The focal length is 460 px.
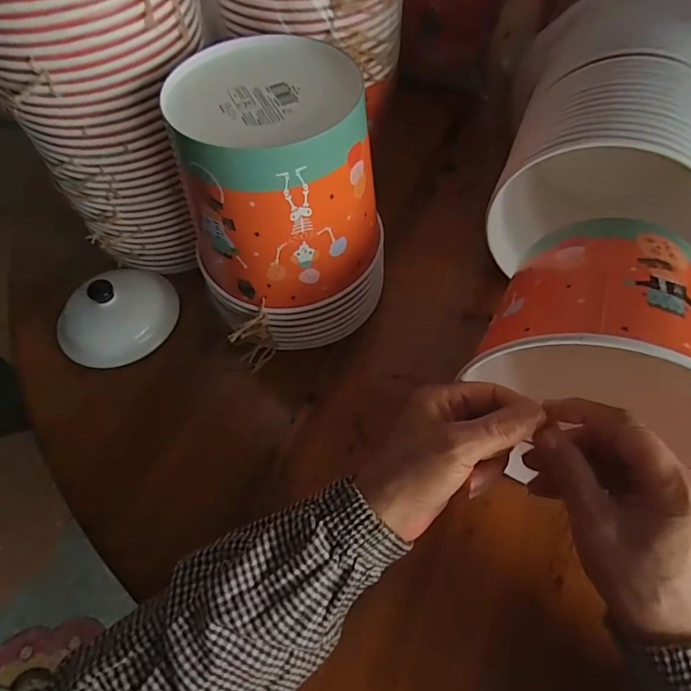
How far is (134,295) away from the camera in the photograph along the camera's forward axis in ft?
1.395

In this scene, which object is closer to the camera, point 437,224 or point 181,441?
point 181,441

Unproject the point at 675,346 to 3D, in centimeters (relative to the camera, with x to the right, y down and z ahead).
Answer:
(15.9, 0.0, 22.4)

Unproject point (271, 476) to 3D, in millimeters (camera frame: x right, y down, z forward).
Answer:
(-59, 104, 367)

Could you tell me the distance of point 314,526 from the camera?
253 mm

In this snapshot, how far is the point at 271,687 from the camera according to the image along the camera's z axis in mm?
258

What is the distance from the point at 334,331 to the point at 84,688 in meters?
0.286

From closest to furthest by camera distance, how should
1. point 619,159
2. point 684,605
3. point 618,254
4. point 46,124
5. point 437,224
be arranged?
point 684,605, point 618,254, point 46,124, point 619,159, point 437,224

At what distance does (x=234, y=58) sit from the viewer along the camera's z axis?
0.318 meters

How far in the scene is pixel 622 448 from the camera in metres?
0.236

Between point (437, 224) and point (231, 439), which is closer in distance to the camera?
point (231, 439)

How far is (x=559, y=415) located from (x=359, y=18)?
322 mm

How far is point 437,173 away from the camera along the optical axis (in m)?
0.534

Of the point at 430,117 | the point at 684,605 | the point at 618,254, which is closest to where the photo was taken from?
the point at 684,605

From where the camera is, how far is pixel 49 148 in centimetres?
35.9

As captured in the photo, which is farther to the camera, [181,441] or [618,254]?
[181,441]

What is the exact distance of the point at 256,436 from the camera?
1.252ft

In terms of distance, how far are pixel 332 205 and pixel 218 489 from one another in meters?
0.231

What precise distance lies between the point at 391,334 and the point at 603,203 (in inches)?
9.30

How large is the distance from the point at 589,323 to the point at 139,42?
33.2 cm

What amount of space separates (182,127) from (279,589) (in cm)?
27.1

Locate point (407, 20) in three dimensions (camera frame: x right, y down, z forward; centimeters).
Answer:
(7.4, -39.1, 55.9)

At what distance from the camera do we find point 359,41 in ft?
1.203
